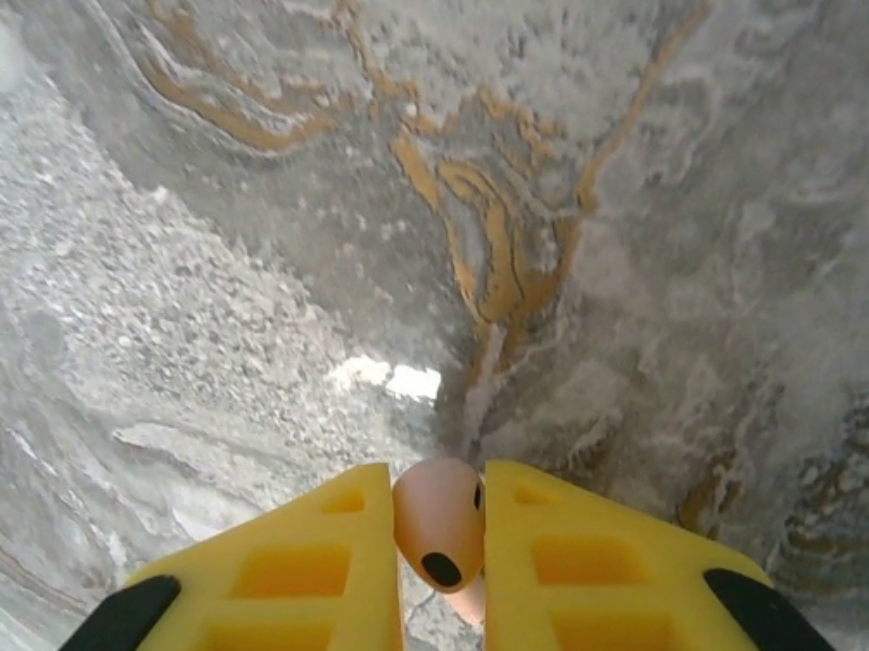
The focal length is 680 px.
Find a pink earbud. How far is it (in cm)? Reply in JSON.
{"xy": [436, 515], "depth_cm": 8.3}
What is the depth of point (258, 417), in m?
0.115
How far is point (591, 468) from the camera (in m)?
0.090
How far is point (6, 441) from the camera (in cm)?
15.5
